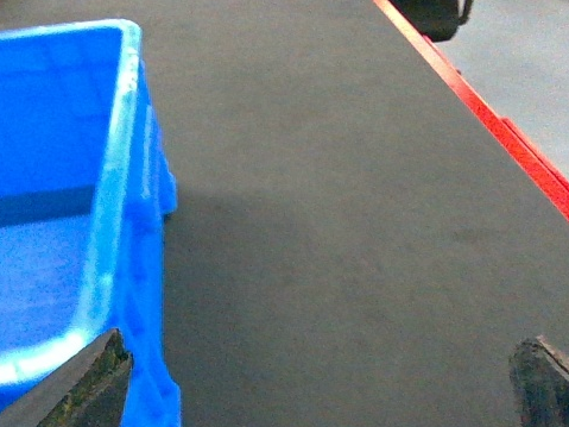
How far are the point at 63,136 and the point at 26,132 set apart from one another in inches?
1.24

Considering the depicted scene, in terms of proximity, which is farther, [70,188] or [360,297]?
[70,188]

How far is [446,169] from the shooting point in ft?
1.738

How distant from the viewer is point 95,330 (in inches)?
7.15

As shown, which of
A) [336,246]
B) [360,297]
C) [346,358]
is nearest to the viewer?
[346,358]

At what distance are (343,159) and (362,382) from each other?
0.278m

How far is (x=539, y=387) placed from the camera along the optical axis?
0.091 metres

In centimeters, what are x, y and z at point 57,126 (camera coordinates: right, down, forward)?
(-20.7, -7.9, 43.4)

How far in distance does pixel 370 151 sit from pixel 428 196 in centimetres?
9.8

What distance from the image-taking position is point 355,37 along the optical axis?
2.689 feet

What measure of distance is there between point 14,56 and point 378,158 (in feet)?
1.209

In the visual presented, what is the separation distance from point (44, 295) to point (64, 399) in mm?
362

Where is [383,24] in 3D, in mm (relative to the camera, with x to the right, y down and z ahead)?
(174, -333, 855)

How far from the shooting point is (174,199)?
1.586 ft

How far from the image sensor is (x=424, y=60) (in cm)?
74.7

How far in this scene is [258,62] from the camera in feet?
2.482

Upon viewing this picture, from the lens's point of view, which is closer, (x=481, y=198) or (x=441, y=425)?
(x=441, y=425)

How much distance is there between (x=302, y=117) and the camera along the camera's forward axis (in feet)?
2.046

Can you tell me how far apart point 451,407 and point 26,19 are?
987 millimetres

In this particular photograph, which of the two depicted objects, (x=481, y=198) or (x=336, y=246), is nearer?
(x=336, y=246)

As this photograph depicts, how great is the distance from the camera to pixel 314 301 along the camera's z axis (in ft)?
1.286

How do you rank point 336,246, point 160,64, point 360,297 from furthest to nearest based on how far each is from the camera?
point 160,64
point 336,246
point 360,297

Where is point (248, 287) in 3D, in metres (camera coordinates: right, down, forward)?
(-0.031, 0.063, 0.405)
